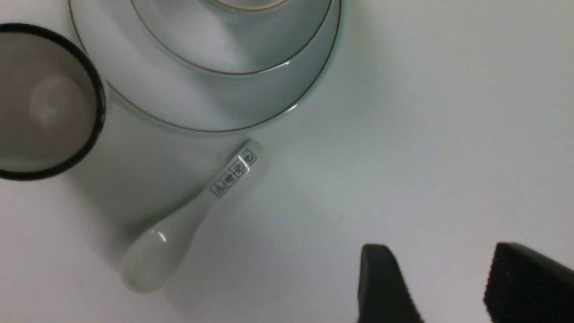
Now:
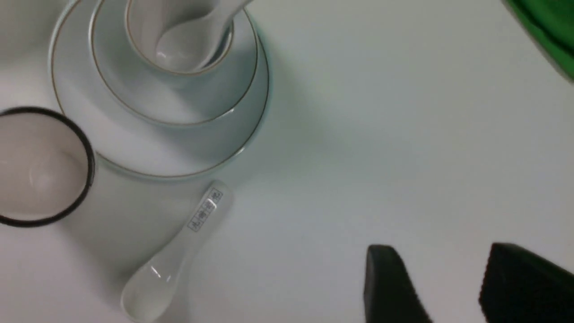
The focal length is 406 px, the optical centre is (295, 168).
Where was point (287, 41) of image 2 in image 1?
out of view
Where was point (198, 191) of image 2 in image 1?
[228, 151]
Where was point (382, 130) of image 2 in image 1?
[460, 108]
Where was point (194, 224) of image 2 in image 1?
[218, 188]
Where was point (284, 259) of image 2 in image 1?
[314, 242]
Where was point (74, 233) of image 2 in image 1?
[79, 180]
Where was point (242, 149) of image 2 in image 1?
[292, 107]
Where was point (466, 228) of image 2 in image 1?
[527, 237]
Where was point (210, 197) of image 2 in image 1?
[241, 160]
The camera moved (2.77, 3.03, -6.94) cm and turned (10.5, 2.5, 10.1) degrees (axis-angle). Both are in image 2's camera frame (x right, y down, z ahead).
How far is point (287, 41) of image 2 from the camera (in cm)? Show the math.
In image 1: out of view, so can't triangulate
Depth ≈ 40.6 cm
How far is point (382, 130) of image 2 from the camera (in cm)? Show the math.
In image 1: (460, 108)
Lens distortion: small
Without the rotation = (460, 108) rotated by (-10.5, -2.5, -10.1) degrees = (431, 157)
Disparity in x = 431 - 382 = 49 px
Pixels from centre = 431 - 295 = 136 px
Depth = (focal length · move right - pixels from centre · move ahead) / disparity = (406 · 2.77 - 136 · (-6.94)) / 49 = (1124.62 - (-943.84)) / 49 = 2068.46 / 49 = 42.2 cm
